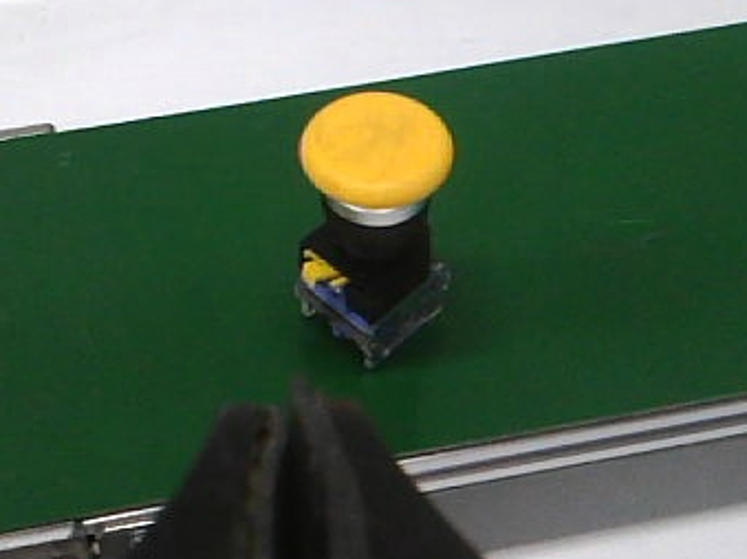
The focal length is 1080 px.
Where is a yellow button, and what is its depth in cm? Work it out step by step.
Location: (380, 152)
Edge pixels: (300, 150), (452, 150)
Span in pixels = 452 - 300 = 152 px
Physical span ~ 3.7 cm
Distance = focal length * physical span / span in pixels = 1080 * 3.7 / 152 = 26.3 cm
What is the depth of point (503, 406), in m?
0.305
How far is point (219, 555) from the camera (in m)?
0.083
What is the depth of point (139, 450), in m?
0.301
